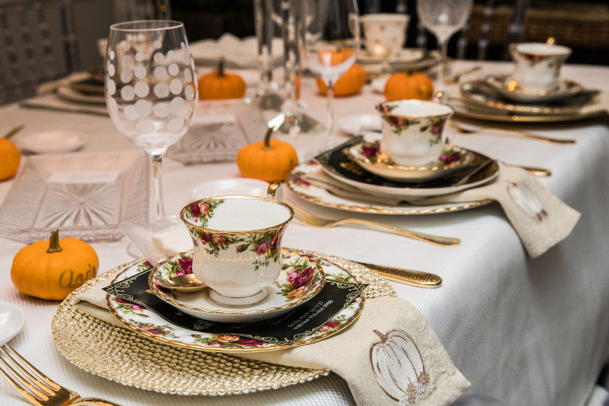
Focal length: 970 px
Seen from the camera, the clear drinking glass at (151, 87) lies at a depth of 106.2 cm.
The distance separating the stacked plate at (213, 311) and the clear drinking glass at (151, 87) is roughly 33.0 cm.
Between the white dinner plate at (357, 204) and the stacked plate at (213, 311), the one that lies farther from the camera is the white dinner plate.
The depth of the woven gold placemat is 83.6 cm.
